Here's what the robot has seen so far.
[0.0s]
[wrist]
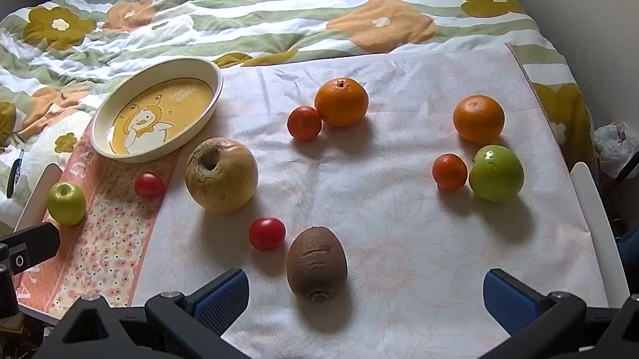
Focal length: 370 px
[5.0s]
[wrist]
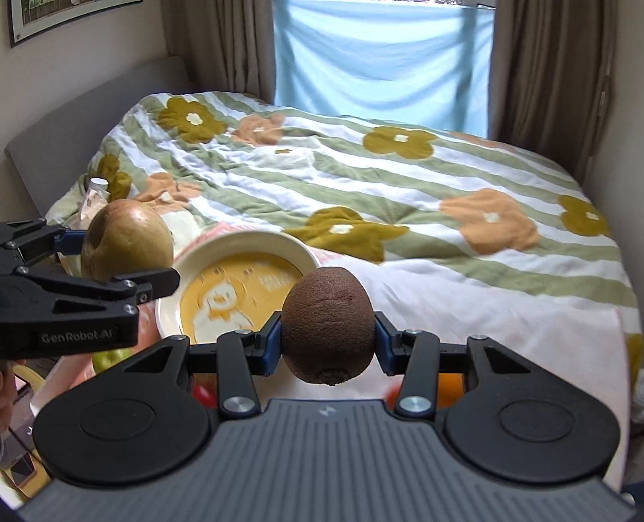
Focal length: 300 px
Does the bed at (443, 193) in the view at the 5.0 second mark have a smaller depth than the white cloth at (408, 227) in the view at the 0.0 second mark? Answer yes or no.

no

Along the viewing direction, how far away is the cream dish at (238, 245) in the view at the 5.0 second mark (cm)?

39.7 cm

